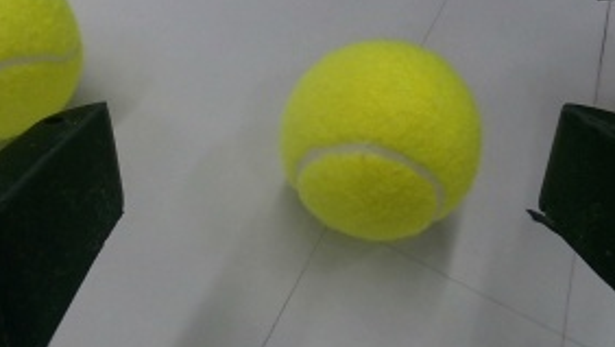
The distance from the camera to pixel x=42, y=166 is 7 centimetres.
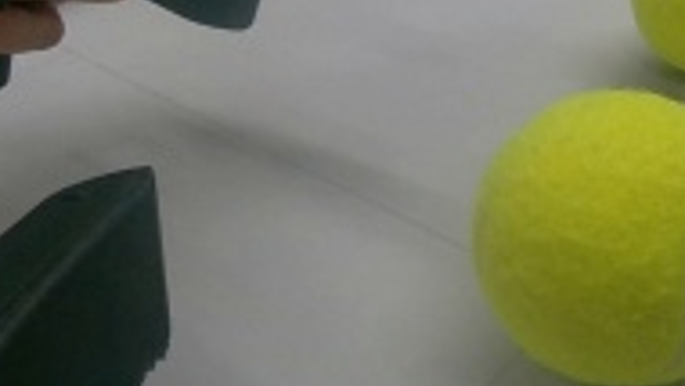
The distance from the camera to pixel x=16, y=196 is 31 centimetres.
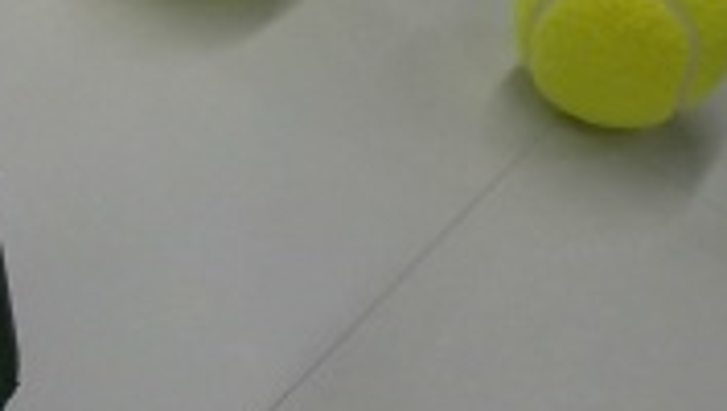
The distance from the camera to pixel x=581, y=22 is 25 centimetres.
